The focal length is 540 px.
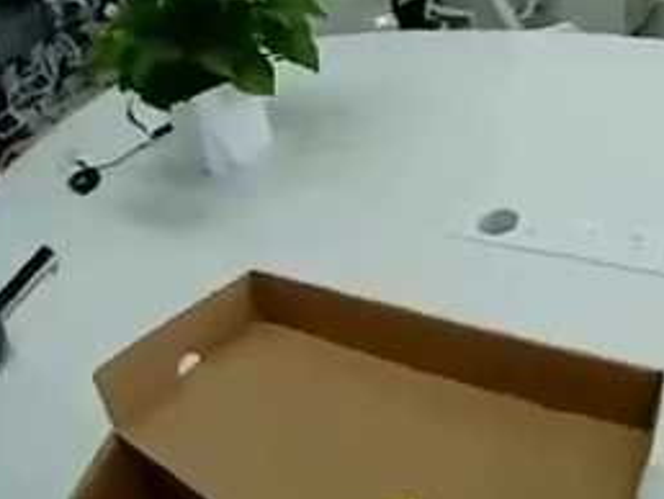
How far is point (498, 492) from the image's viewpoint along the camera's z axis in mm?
236

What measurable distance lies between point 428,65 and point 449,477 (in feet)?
2.546

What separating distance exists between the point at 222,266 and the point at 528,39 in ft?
2.221

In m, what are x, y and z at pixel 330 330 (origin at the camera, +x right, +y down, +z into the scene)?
(-0.002, 0.055, 0.372)

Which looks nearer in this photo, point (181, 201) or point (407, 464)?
point (407, 464)

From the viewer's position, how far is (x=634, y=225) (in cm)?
43.0

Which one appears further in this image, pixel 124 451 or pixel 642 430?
pixel 124 451

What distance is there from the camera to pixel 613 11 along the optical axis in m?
2.554

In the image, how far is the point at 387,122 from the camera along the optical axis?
745 mm

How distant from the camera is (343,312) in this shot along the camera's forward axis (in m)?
0.360

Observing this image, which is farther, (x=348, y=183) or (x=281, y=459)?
(x=348, y=183)

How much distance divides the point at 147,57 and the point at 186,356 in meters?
0.398

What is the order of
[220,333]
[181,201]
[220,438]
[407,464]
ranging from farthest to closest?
[181,201] → [220,333] → [220,438] → [407,464]

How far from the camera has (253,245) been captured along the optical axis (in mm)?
601

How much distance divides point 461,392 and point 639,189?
31.1 cm

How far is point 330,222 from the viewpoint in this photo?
58.5 cm

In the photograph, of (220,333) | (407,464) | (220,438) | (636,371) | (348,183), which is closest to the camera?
(636,371)

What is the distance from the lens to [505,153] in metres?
0.590

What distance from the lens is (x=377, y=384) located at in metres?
0.329

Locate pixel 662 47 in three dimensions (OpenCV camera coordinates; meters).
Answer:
(0.523, -0.354, 0.740)

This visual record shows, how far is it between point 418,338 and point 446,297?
124 millimetres

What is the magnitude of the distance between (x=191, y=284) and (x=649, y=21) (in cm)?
316.7

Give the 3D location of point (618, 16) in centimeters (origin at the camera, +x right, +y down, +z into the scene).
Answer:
(150.1, -135.7, 254.6)
